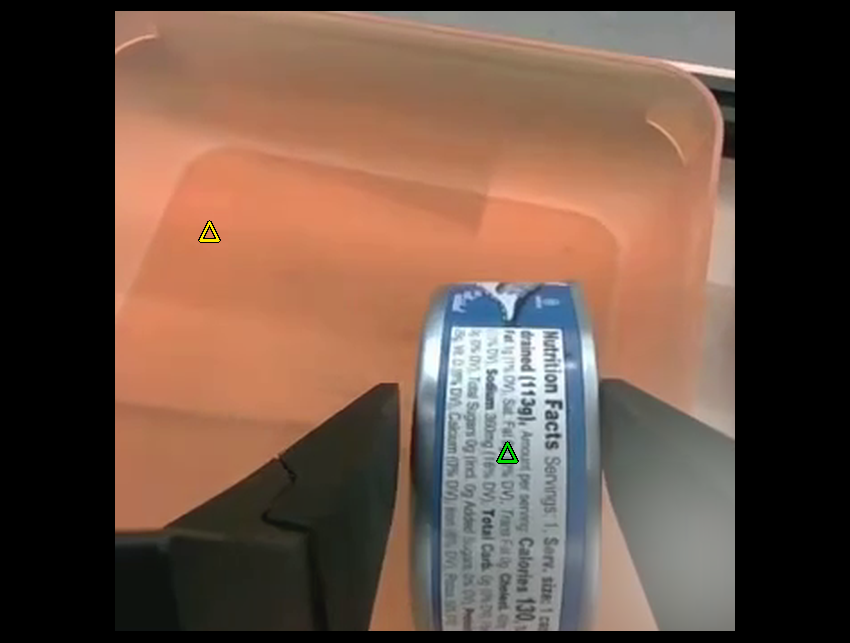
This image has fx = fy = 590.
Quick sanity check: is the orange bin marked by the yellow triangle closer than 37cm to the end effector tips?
yes
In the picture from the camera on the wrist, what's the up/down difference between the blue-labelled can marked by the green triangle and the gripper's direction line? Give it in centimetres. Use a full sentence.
In the gripper's frame, the blue-labelled can marked by the green triangle sits relative to its pointing line, up or down, at 0.2cm down.
